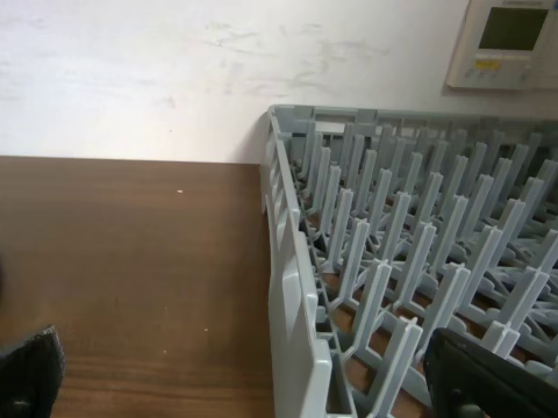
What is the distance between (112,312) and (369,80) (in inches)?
18.59

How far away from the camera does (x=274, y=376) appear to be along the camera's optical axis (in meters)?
0.269

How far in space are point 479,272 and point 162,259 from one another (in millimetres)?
291

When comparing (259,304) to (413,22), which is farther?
(413,22)

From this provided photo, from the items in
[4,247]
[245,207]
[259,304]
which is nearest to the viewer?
[259,304]

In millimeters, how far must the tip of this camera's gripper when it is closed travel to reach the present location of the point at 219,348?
219

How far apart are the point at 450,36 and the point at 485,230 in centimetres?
36.1

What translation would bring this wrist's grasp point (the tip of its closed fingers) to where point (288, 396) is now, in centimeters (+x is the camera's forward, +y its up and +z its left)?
(12.5, -7.4, -1.6)

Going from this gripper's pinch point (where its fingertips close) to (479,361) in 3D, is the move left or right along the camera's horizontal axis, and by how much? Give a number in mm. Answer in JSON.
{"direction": "right", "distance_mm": 50}

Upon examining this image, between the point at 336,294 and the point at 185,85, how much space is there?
0.378 meters

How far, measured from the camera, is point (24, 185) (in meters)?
0.491

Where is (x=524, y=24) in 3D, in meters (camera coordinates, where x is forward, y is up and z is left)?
(0.553, 0.254, -0.336)

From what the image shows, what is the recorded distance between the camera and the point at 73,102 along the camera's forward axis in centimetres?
54.0

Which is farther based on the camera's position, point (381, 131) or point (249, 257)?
point (381, 131)

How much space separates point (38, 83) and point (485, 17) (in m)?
0.639

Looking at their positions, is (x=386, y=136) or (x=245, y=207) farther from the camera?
(x=386, y=136)

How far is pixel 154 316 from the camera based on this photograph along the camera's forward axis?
12.51 inches

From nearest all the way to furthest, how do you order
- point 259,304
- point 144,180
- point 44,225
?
point 259,304 < point 44,225 < point 144,180

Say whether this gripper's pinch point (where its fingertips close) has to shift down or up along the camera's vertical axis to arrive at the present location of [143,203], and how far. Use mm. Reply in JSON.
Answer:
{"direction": "up", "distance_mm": 41}

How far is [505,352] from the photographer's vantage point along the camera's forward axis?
221mm

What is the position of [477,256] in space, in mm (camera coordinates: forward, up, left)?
(319, -38, -157)

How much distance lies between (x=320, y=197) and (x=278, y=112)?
151 mm

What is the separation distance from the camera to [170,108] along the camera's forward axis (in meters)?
0.561

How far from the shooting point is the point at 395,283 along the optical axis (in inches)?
15.06

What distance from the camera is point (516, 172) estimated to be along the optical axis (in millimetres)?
581

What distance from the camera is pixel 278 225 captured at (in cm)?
31.5

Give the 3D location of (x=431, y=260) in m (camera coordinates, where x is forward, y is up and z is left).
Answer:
(0.395, -0.052, -0.151)
